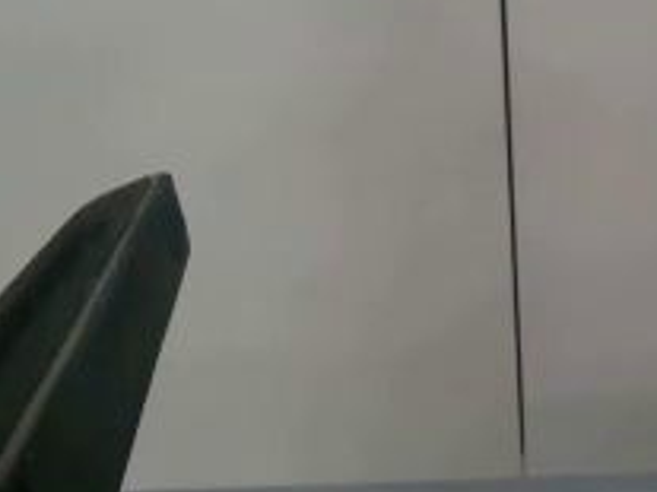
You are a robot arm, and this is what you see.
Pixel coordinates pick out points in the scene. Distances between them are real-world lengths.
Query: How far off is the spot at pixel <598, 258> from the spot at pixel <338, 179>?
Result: About 6.2 in apart.
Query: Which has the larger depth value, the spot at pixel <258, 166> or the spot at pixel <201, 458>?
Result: Farther: the spot at pixel <201, 458>
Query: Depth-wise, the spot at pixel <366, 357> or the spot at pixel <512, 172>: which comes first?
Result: The nearer one is the spot at pixel <512, 172>.
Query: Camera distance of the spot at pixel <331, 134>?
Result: Its depth is about 21.6 in.
